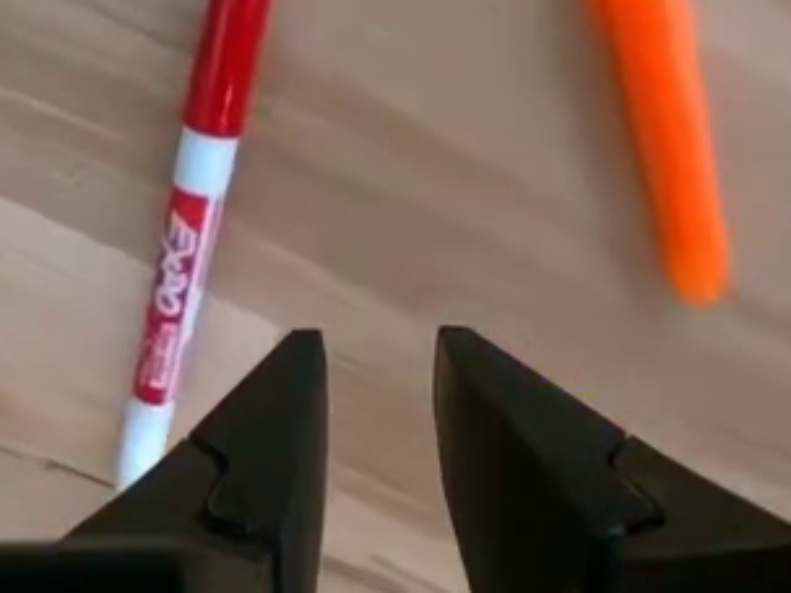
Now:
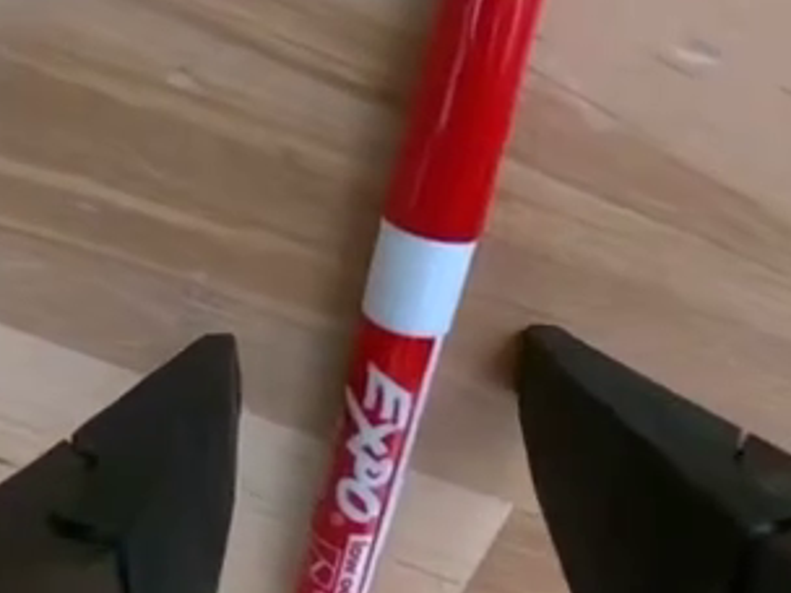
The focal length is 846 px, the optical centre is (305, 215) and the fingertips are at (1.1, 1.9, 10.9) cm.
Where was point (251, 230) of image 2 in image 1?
[107, 127]
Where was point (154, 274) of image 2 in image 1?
[56, 153]
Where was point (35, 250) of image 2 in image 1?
out of view
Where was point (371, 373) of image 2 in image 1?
[173, 218]
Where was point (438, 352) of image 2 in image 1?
[213, 205]
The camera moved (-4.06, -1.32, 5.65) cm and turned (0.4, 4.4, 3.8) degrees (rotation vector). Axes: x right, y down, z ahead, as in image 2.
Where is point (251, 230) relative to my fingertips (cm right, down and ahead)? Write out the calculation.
Match in image 1: (107, 127)
Lens distortion: small
Corrected for the turn = (107, 127) rotated by (-0.4, -4.4, -3.8) degrees = (32, 147)
Parallax in x = 32 - 251 = -219 px
Pixels from centre = 32 - 305 = -273 px
Depth = (focal length * move right - pixels from centre * move ahead) / parallax = (846 * (-4.06) - (-273) * 5.65) / (-219) = (-3434.76 - (-1542.45)) / (-219) = -1892.31 / (-219) = 8.6 cm
Right of the camera = (x - centre x) * depth / focal length = (251 - 305) * 8.6 / 846 = -0.5 cm
Down from the camera = (y - centre y) * depth / focal length = (230 - 215) * 8.6 / 846 = 0.2 cm
From the fingertips = (right, down, depth) - fingertips = (-0.5, 0.2, 8.6) - (1.1, 1.9, 10.9) = (-1.6, -1.7, -2.3) cm
Would closing now pinch that exact spot? no
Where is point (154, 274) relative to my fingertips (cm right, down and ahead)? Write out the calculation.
Match in image 1: (56, 153)
Lens distortion: small
Corrected for the turn = (56, 153) rotated by (-0.4, -4.4, -3.8) degrees = (-20, 177)
Parallax in x = -20 - 154 = -174 px
Pixels from centre = -20 - 305 = -325 px
Depth = (focal length * move right - pixels from centre * move ahead) / parallax = (846 * (-4.06) - (-325) * 5.65) / (-174) = (-3434.76 - (-1836.25)) / (-174) = -1598.51 / (-174) = 9.2 cm
Right of the camera = (x - centre x) * depth / focal length = (154 - 305) * 9.2 / 846 = -1.6 cm
Down from the camera = (y - centre y) * depth / focal length = (274 - 215) * 9.2 / 846 = 0.6 cm
From the fingertips = (right, down, depth) - fingertips = (-1.6, 0.6, 9.2) - (1.1, 1.9, 10.9) = (-2.7, -1.3, -1.7) cm
Would closing now pinch that exact spot? maybe
